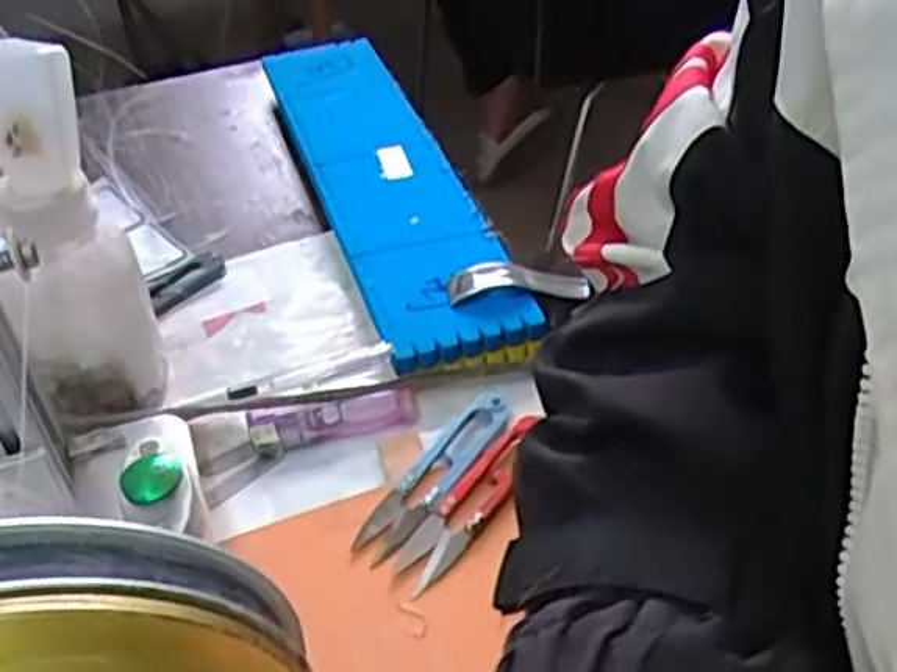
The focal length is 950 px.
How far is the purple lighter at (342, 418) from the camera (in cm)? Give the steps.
Edges: (249, 435), (415, 401)
Actual size ≈ 8.0 cm
Size in the image = sqrt((415 - 249)^2 + (435 - 401)^2) = 169 px
Depth = focal length * actual size / size in the image = 950 * 8.0 / 169 = 45.0 cm
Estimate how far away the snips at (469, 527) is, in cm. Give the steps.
Edges: (533, 414), (397, 573)
Actual size ≈ 9.0 cm
Size in the image = sqrt((533 - 397)^2 + (573 - 414)^2) = 209 px
Depth = focal length * actual size / size in the image = 950 * 9.0 / 209 = 40.9 cm
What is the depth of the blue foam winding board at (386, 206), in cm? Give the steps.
Edges: (311, 46), (476, 358)
Actual size ≈ 21.4 cm
Size in the image = sqrt((476 - 311)^2 + (358 - 46)^2) = 353 px
Depth = focal length * actual size / size in the image = 950 * 21.4 / 353 = 57.6 cm
